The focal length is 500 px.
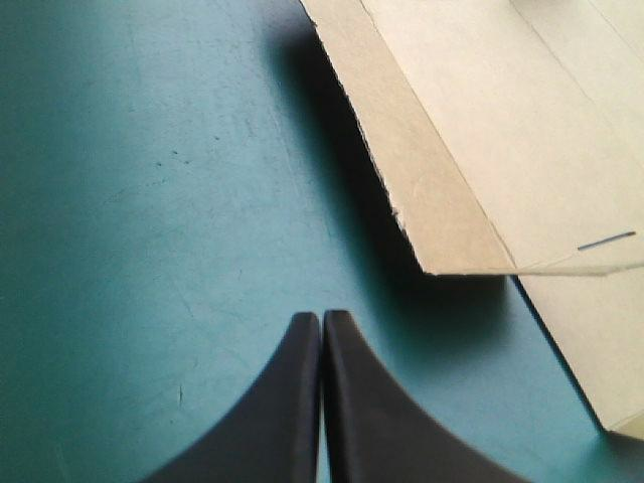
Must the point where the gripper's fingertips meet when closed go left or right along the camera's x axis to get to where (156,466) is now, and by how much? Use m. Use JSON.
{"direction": "left", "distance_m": 0.074}

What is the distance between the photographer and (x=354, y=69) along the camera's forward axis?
32.4 cm

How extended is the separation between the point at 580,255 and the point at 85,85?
350mm

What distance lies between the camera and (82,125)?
306 mm

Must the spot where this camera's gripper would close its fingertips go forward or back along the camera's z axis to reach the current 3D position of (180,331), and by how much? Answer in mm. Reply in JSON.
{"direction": "forward", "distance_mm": 138}

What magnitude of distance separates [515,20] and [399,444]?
494 mm

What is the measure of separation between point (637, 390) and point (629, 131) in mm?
230

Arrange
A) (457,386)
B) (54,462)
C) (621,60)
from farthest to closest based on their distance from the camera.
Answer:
(621,60) → (457,386) → (54,462)

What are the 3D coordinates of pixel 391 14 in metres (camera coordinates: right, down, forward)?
(0.064, -0.175, 0.434)

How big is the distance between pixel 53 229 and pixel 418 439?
25.5cm

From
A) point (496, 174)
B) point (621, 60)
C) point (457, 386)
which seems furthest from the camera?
point (621, 60)

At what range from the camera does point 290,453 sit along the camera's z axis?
6.4 cm

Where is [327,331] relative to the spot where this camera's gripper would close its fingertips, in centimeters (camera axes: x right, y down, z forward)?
(0.0, -0.8, -1.7)

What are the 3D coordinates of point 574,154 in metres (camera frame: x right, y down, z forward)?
(0.203, -0.049, 0.399)

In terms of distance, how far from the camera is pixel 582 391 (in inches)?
11.68

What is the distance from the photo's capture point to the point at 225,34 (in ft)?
1.233

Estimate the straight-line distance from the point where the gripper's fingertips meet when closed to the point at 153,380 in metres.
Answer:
0.155

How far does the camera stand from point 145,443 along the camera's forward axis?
0.229 metres

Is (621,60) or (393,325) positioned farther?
(621,60)

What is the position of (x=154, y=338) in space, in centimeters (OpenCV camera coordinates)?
(-8.3, 6.2, 25.3)

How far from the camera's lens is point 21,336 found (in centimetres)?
23.9

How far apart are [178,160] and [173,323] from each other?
0.342 feet

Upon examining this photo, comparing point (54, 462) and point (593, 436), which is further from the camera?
point (593, 436)

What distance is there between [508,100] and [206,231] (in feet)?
0.901

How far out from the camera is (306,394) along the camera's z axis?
0.081m

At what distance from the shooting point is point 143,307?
25.9 cm
